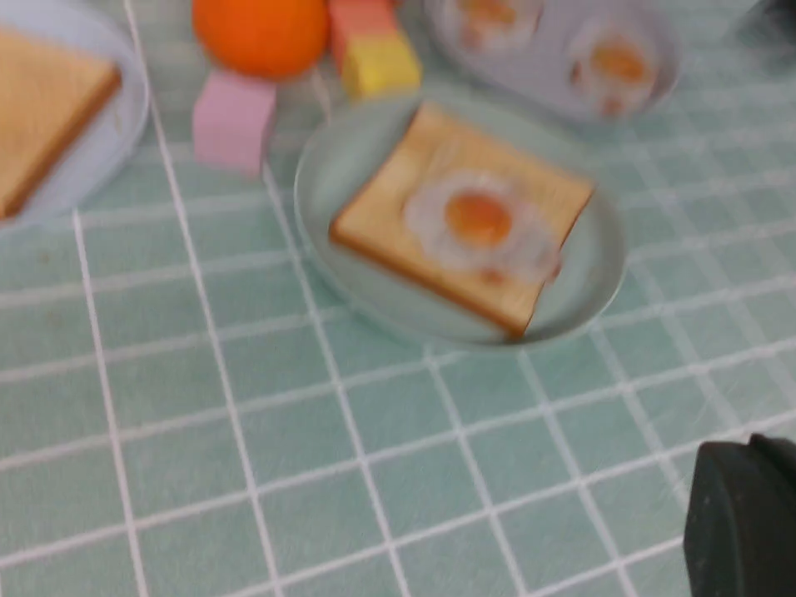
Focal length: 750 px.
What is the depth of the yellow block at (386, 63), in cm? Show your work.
Physical span ≈ 4.5 cm
Opposite edges: (342, 71), (416, 58)
Span in pixels = √((416 − 342)² + (71 − 58)²) = 75 px
Distance from the camera = focal length × physical span ÷ span in pixels = 750 × 4.5 ÷ 75 = 45.0 cm
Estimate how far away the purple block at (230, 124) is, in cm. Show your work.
Physical span ≈ 4.9 cm
Opposite edges: (220, 168), (243, 77)
Span in pixels = √((243 − 220)² + (168 − 77)²) = 94 px
Distance from the camera = focal length × physical span ÷ span in pixels = 750 × 4.9 ÷ 94 = 39.1 cm
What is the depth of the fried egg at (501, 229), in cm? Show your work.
Physical span ≈ 8.3 cm
Opposite edges: (404, 207), (558, 242)
Span in pixels = √((558 − 404)² + (242 − 207)²) = 158 px
Distance from the camera = focal length × physical span ÷ span in pixels = 750 × 8.3 ÷ 158 = 39.4 cm
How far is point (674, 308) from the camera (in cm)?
42.0
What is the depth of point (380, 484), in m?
0.327
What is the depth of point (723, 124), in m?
0.523
